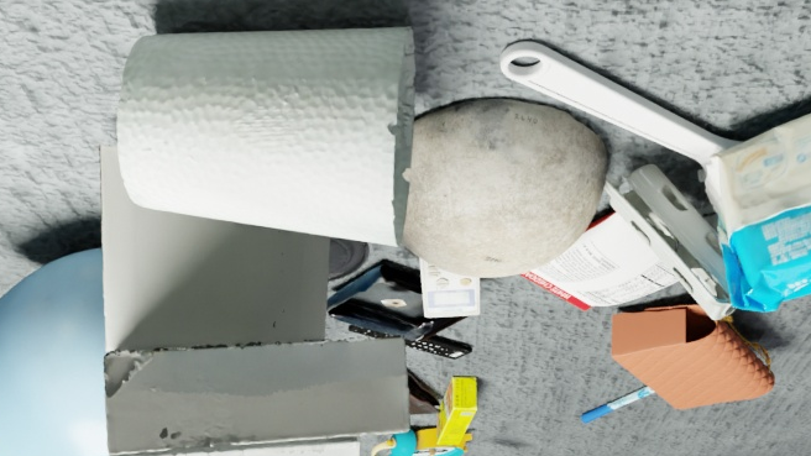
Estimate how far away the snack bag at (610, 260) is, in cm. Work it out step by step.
Edges: (524, 274), (677, 281)
Real size ≈ 13.1 cm
Apparent size = √((677 - 524)² + (281 - 274)²) = 153 px
Focal length ≈ 1130 px
Distance from the camera = focal length × real size / apparent size = 1130 × 13.1 / 153 = 96.8 cm
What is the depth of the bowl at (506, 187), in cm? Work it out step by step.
Edges: (405, 177), (606, 177)
Real size ≈ 14.8 cm
Apparent size = 606 - 405 = 201 px
Distance from the camera = focal length × real size / apparent size = 1130 × 14.8 / 201 = 83.2 cm
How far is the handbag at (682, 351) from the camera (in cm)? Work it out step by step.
Edges: (617, 362), (752, 344)
Real size ≈ 13.6 cm
Apparent size = √((752 - 617)² + (362 - 344)²) = 136 px
Distance from the camera = focal length × real size / apparent size = 1130 × 13.6 / 136 = 113.0 cm
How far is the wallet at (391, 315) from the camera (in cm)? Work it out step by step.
Edges: (340, 284), (455, 323)
Real size ≈ 11.3 cm
Apparent size = √((455 - 340)² + (323 - 284)²) = 121 px
Distance from the camera = focal length × real size / apparent size = 1130 × 11.3 / 121 = 105.5 cm
